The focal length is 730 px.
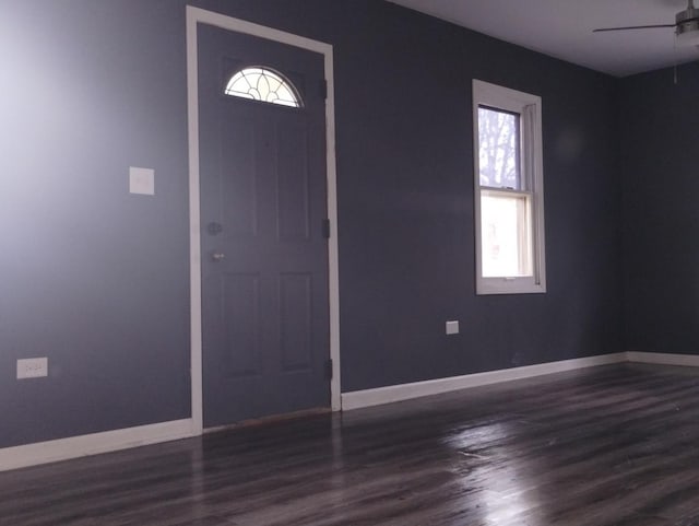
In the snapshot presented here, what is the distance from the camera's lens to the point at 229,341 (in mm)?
4121

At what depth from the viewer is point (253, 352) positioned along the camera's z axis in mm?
4234

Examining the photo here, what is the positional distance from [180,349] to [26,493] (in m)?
1.18

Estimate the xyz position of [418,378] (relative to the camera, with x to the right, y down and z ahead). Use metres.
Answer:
(0.50, 0.83, 5.21)

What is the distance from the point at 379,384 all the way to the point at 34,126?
2.70m

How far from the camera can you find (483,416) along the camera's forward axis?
14.3ft

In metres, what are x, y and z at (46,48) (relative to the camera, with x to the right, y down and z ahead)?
(-1.45, -1.02, 3.48)

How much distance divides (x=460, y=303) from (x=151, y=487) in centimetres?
316

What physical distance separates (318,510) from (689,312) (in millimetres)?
5357

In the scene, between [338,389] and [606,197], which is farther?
[606,197]

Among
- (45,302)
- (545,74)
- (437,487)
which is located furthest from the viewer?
(545,74)

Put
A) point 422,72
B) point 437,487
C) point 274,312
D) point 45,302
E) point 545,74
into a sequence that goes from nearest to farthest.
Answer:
1. point 437,487
2. point 45,302
3. point 274,312
4. point 422,72
5. point 545,74

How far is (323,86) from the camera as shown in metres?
4.69

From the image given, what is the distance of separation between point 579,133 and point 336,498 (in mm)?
5123

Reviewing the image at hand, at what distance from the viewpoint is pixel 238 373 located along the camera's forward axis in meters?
4.15

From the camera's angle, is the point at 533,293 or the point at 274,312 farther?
the point at 533,293

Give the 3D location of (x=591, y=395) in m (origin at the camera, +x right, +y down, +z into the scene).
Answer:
(1.70, 0.93, 5.10)

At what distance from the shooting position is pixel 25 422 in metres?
3.36

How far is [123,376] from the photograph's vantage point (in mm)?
3686

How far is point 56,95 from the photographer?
11.5 ft

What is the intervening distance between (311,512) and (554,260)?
448cm

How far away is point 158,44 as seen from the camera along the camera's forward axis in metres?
3.90
